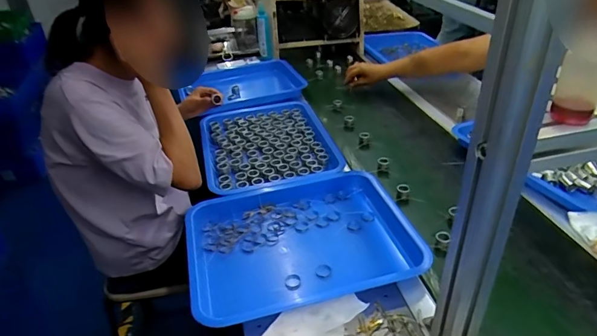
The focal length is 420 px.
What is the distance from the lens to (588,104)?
382mm

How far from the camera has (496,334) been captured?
59.6cm

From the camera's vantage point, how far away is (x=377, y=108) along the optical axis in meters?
1.162

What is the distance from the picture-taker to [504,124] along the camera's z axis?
36.2 centimetres

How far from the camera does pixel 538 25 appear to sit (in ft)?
1.027

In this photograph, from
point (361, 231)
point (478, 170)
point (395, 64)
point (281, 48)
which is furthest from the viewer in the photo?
point (281, 48)

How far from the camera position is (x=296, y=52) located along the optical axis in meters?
1.461

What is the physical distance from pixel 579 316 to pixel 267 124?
728mm

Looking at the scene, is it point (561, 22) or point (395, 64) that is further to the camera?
point (395, 64)

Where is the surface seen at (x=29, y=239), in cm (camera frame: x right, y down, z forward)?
(-113.2, 29.8, 175.7)

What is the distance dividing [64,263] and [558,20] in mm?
1892

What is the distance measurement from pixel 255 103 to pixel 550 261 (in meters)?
0.805

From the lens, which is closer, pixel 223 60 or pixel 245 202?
pixel 245 202

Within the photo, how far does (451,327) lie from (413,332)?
0.275ft

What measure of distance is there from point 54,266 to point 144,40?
1.248m

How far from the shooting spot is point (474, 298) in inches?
19.25

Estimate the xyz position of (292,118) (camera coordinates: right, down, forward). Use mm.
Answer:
(-15, -125, 1061)

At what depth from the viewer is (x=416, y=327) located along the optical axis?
589 mm

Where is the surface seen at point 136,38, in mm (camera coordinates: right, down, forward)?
(-349, -280, 904)

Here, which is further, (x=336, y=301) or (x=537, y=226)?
(x=537, y=226)

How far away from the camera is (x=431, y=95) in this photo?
4.157 feet

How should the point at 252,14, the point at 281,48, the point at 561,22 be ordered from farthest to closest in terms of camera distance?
the point at 252,14, the point at 281,48, the point at 561,22

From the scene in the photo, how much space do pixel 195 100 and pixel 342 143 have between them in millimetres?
367
